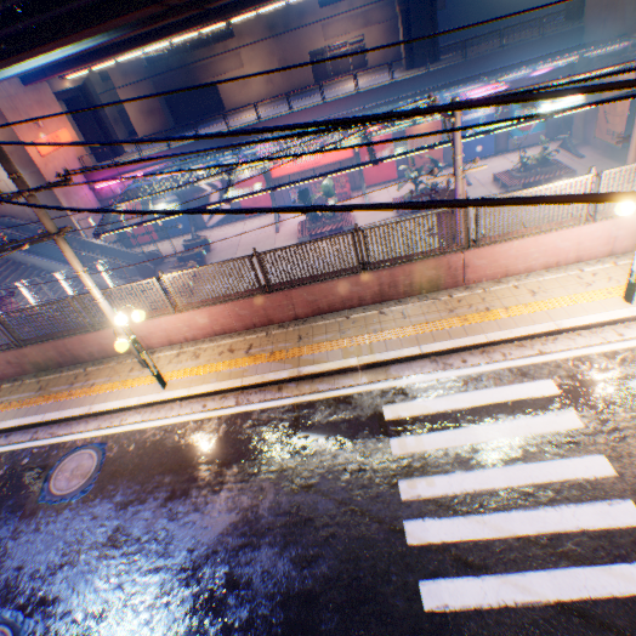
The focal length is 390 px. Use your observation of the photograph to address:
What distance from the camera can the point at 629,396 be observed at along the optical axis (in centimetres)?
710

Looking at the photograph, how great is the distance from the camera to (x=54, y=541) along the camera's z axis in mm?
7373

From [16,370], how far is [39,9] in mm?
10723

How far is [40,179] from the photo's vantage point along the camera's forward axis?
25.9 m

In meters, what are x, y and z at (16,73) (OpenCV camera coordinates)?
(-13.29, -10.77, 15.68)

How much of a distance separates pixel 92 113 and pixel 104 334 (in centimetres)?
3586

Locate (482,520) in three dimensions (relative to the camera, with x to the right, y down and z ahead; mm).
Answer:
(2421, 2982, 6139)

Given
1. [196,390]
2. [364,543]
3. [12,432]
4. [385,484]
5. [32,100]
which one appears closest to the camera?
[364,543]

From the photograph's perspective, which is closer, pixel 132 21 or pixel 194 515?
pixel 194 515

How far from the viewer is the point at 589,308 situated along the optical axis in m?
8.51

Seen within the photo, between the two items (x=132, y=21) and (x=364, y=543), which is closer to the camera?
(x=364, y=543)

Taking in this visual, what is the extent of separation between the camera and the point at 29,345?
10.7 m

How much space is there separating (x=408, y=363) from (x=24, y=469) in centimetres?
922

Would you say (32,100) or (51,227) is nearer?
(51,227)

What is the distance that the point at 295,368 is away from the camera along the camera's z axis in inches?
360

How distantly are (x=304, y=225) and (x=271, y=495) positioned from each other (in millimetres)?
22996

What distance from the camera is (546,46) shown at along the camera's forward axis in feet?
85.5

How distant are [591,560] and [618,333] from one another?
14.9ft

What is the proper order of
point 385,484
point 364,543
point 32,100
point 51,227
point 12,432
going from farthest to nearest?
point 32,100
point 12,432
point 51,227
point 385,484
point 364,543

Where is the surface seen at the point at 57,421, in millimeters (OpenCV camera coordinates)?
(-6750, 2663, 9823)

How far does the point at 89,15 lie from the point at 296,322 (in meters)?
10.9

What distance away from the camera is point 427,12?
3160cm

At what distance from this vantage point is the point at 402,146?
29704 millimetres
